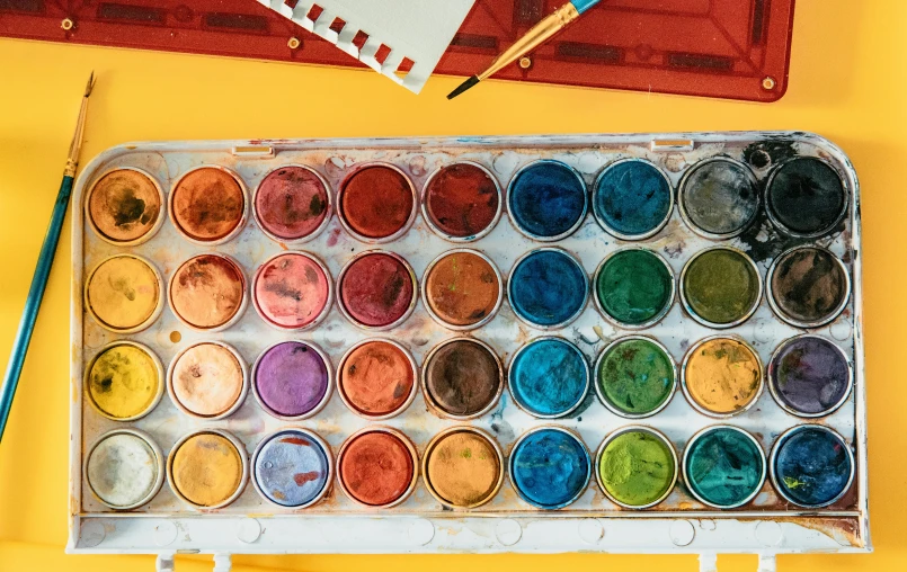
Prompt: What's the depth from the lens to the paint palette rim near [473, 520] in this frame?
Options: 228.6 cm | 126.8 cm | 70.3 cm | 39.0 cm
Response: 39.0 cm

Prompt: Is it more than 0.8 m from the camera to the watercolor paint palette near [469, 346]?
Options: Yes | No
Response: No

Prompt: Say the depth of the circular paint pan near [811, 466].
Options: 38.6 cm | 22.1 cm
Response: 38.6 cm

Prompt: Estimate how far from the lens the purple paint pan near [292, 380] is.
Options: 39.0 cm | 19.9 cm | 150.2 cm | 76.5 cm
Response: 39.0 cm

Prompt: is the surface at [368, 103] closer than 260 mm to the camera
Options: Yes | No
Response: No

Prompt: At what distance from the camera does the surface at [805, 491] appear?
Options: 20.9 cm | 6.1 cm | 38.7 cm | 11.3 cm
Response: 38.7 cm

